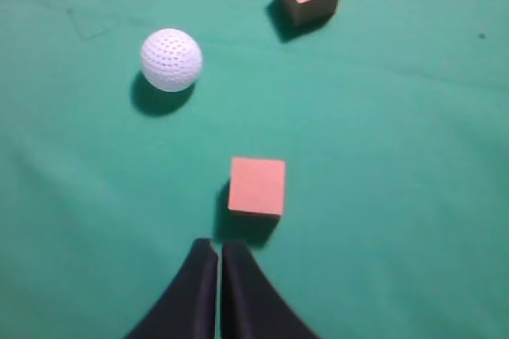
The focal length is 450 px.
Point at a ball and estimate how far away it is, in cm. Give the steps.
Position in the image: (169, 59)
Opposite edges: (171, 28), (171, 92)
Size in the image = 92 − 28 = 64 px
Real size ≈ 4.2 cm
Depth = focal length × real size ÷ size in the image = 450 × 4.2 ÷ 64 = 29.5 cm
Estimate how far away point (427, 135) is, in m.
0.29
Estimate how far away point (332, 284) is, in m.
0.27
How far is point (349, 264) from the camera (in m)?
0.27
